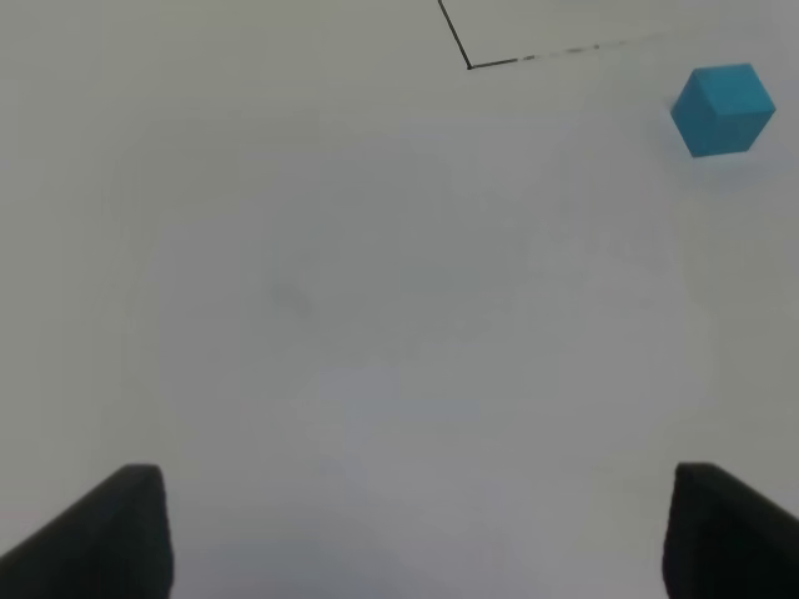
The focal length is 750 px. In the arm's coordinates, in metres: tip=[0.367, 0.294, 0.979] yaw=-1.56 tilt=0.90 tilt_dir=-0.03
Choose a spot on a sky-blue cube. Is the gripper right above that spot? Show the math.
Sky-blue cube: at (722, 111)
Where the gripper would land: below the image
Gap right in the image ~ 0.201 m
Gap up in the image ~ 0.287 m
Image right, in the arm's axes = (cos(yaw), sin(yaw)) = (cos(-1.56), sin(-1.56)) = (0.011, -1.000)
Image up, in the arm's axes = (-sin(yaw), cos(yaw)) = (1.000, 0.011)
Move = gap right * image right + gap up * image up = 0.201 * (0.011, -1.000) + 0.287 * (1.000, 0.011) = (0.289, -0.198) m
New position = tip + move = (0.367, 0.294) + (0.289, -0.198) = (0.656, 0.096) m
Length of the move = sqrt(0.289**2 + (-0.198)**2) = 0.350 m
Lined up (within 0.02 m)? 0.350 >= 0.02, so no
